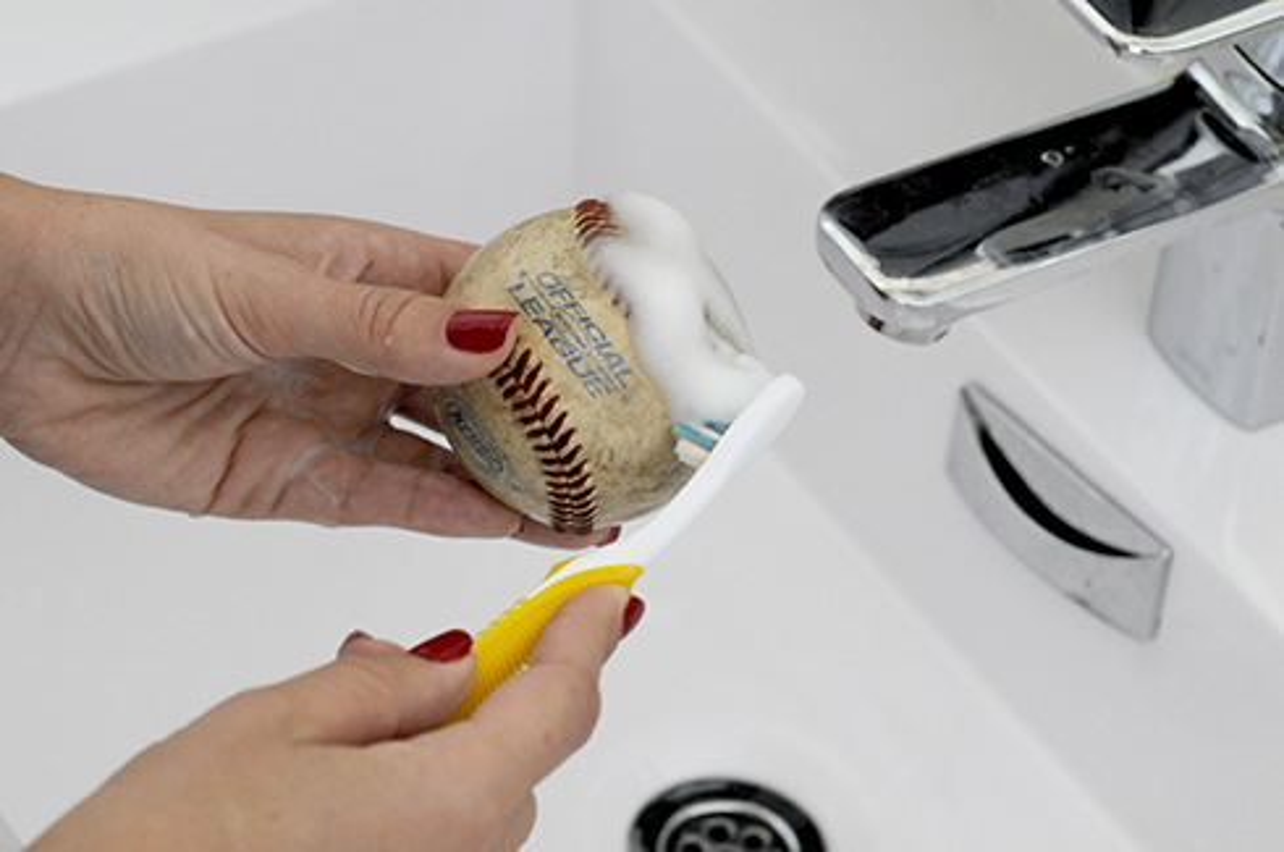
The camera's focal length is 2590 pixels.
**Question:** So how far is the baseball at pixel 598,363 from the surface at 6,722, in meters? A rough figure will do.
**Answer:** 0.23 m.

**Question:** Does the toothbrush at pixel 638,546 lie beyond 0.29 m of the camera? Write 1 for yes and 0 for no.
**Answer:** 1

**Question:** Which one is deeper in the image, the surface at 1007,389 or the baseball at pixel 598,363?
**Answer:** The surface at 1007,389.

